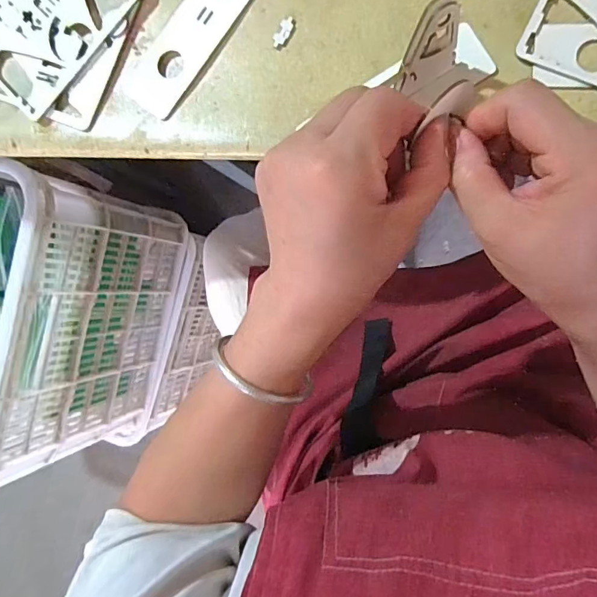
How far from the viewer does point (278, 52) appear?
0.351m

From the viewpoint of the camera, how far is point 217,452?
0.294m

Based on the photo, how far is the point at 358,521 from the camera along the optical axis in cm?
24.9

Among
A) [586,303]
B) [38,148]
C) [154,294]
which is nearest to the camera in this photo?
[586,303]

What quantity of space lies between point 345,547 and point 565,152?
0.729ft

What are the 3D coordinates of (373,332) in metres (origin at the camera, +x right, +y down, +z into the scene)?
(0.097, 0.041, 0.553)

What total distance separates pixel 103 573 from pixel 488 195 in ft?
0.986

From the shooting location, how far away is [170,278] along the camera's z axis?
85.3cm

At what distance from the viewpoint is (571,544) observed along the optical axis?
0.205 meters

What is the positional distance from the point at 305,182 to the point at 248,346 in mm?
105

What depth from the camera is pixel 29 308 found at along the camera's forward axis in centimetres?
59.4

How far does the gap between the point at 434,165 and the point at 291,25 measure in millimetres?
207

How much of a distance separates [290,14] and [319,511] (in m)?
0.357

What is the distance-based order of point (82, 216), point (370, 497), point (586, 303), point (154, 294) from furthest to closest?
1. point (154, 294)
2. point (82, 216)
3. point (370, 497)
4. point (586, 303)

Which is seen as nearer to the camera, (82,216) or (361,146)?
(361,146)

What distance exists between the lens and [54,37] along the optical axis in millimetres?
406

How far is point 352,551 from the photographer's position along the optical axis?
0.765 feet

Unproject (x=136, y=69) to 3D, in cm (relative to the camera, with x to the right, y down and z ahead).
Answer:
(-13.0, -19.0, 38.7)

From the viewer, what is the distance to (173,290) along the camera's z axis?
0.863 meters

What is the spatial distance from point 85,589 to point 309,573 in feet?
0.461

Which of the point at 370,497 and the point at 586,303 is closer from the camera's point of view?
the point at 586,303

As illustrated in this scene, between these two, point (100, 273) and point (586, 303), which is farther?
point (100, 273)

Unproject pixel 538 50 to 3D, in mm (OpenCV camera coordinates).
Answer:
(169, -175, 291)
